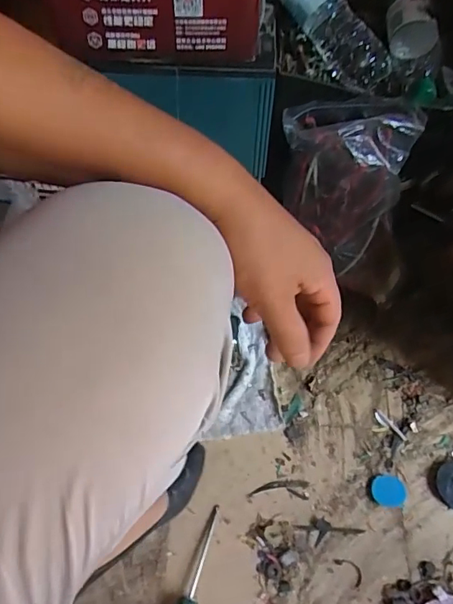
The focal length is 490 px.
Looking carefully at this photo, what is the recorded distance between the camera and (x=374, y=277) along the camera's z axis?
71.3 centimetres

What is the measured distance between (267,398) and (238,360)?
68 mm

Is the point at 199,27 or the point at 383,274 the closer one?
the point at 199,27

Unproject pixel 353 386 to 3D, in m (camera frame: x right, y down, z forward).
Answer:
(0.177, 0.117, 0.684)

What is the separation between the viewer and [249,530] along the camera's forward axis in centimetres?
57.7

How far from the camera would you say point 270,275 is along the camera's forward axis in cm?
28.5

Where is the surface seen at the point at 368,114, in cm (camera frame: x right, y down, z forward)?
(18.7, -24.7, 64.1)

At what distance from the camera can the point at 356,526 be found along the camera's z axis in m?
0.58

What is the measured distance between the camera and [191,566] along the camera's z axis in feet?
1.82

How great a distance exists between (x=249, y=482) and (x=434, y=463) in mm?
237

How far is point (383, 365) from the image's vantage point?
70.1cm

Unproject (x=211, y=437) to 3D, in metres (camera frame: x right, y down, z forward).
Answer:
(-0.019, 0.172, 0.626)

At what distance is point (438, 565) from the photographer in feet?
1.84

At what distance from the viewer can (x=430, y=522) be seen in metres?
0.58

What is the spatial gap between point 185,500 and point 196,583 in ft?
0.28

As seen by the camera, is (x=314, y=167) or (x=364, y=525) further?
(x=314, y=167)

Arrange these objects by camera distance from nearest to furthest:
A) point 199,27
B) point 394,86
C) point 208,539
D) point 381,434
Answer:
point 199,27 → point 208,539 → point 381,434 → point 394,86

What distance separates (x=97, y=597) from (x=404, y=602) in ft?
1.09

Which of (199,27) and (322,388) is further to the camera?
(322,388)

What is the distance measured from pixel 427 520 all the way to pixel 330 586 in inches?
5.50

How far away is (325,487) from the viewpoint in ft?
1.98

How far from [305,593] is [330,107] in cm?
60.1

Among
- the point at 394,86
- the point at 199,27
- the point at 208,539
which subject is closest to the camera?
the point at 199,27
